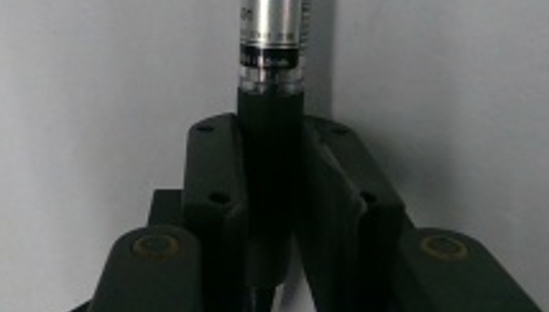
Q1. is the pen at (269, 6) more distant from the lens than the spot at (93, 26)
Yes or no?
A1. no

Q2. is the spot at (39, 287) more distant from the lens than the spot at (305, 90)
Yes or no?
A2. yes

Q3. is the spot at (488, 116) more distant from the lens than the spot at (88, 187)
Yes or no?
A3. no

Q4. The pen at (269, 6) to the spot at (488, 116), how far (m)? Use a full sentence.
A4. The pen at (269, 6) and the spot at (488, 116) sit about 0.046 m from each other.

Q5. how far away is the spot at (185, 24) from the camera in this shot
Use m. Use a full sentence.
A5. Relative to the camera, the spot at (185, 24) sits at a depth of 0.107 m.

